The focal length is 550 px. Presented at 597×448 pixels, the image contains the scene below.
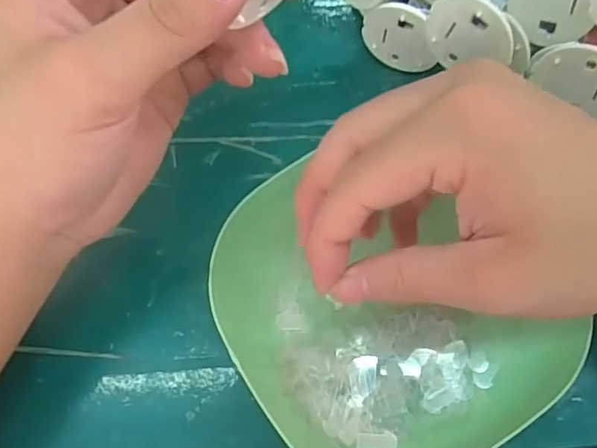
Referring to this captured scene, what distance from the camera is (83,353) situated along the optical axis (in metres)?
0.255

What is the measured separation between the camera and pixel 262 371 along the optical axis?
23.1 centimetres

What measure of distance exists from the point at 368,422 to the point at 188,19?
0.549ft

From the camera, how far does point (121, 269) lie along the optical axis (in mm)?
267

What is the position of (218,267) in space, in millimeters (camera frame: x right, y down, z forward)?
(-33, 19, 234)

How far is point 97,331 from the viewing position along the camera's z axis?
0.848ft

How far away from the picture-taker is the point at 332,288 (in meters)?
0.191

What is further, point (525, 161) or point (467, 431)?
point (467, 431)

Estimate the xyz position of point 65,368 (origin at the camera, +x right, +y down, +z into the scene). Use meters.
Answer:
(-0.104, 0.067, 0.253)

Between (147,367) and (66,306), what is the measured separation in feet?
0.157

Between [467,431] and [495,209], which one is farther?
[467,431]

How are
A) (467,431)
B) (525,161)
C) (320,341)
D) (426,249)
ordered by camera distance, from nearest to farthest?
(525,161)
(426,249)
(467,431)
(320,341)

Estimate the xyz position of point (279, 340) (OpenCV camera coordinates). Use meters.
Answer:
(-0.008, 0.052, 0.241)

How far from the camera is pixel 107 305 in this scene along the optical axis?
10.32 inches

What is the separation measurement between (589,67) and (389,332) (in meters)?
0.135

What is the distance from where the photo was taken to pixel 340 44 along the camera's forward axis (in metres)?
0.291

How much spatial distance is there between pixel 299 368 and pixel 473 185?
12.1cm

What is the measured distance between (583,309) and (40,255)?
0.179 metres

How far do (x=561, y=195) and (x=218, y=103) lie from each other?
0.192 metres

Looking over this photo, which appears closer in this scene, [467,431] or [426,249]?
[426,249]

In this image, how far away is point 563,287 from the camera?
15.2 centimetres

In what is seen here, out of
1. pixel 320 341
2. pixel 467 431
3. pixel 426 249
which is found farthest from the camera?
pixel 320 341

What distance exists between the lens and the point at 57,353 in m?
0.254
